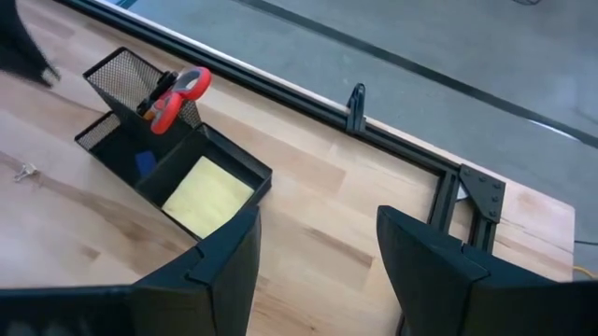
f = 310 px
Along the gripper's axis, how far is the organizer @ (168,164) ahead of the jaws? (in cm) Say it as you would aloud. twenty-three centimetres
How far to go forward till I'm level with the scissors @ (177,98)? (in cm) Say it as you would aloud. seventeen centimetres
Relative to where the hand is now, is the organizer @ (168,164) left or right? left
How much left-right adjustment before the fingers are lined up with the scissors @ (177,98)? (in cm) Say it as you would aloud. eleven centimetres left
